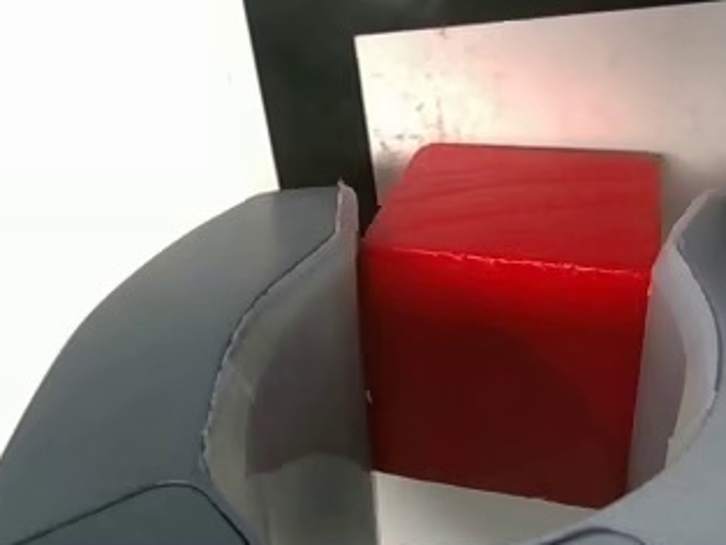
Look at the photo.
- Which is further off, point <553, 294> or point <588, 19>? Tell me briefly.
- Point <588, 19>, I'd say.
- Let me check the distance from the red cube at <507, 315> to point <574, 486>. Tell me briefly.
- approx 2.8 centimetres
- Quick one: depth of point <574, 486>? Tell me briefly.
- 12.7 centimetres from the camera.
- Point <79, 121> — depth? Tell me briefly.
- Roughly 16.8 centimetres from the viewpoint.
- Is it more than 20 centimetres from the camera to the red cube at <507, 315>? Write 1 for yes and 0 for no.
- 0
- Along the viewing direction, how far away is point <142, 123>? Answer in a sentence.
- Point <142, 123> sits about 16.6 centimetres away.
